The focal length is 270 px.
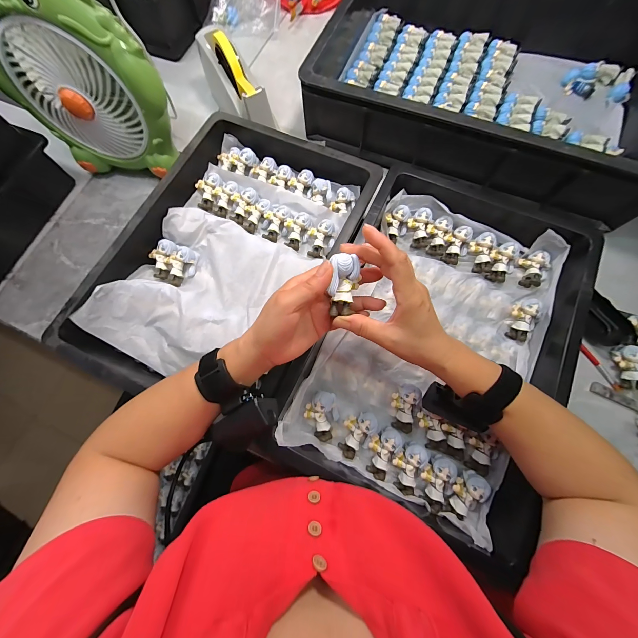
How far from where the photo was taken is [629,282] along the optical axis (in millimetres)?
434

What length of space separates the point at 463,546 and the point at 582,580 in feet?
0.357

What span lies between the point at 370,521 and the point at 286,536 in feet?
0.237

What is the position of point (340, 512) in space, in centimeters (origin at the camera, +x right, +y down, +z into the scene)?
(1.9, 17.5, 24.3)

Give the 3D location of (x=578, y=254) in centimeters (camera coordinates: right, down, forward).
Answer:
(36.3, -9.0, 37.7)

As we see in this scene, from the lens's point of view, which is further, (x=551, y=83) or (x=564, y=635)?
(x=551, y=83)

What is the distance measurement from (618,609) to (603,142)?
0.654 m

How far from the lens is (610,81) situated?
0.508 m

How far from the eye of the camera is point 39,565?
185 millimetres

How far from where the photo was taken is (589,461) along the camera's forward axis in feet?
0.794

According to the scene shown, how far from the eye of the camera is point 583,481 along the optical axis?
0.237m

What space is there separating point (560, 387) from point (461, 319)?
13.8 cm

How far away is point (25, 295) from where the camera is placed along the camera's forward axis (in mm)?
492

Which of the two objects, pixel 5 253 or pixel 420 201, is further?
pixel 5 253

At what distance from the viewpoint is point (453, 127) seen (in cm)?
41.1

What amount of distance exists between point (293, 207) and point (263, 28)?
503 mm

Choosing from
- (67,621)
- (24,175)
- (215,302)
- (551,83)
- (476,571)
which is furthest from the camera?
(551,83)

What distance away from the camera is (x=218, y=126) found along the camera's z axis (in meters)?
0.444

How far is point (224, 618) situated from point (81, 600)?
93 mm

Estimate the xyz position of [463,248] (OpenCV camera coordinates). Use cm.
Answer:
(23.5, -11.3, 43.6)

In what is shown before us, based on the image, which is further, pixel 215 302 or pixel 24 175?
pixel 24 175

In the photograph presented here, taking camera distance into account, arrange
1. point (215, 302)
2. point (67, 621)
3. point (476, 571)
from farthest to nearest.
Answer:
point (215, 302)
point (476, 571)
point (67, 621)

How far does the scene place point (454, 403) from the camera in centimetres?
29.4
